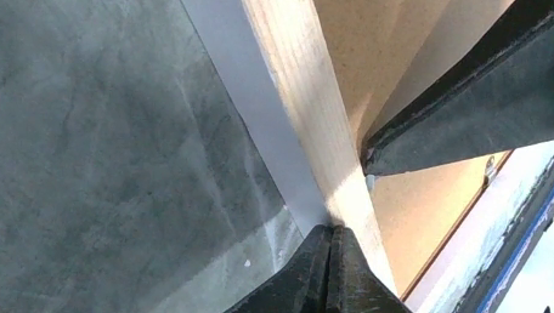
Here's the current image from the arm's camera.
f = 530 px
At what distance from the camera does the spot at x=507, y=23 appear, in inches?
roughly 5.2 in
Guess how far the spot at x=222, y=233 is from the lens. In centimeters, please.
roughly 14.2 cm
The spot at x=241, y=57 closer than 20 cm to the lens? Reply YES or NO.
YES
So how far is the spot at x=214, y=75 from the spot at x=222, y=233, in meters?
roughly 0.045 m
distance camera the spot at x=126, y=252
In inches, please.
roughly 4.8 in
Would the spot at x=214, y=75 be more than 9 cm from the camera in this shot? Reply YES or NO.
YES
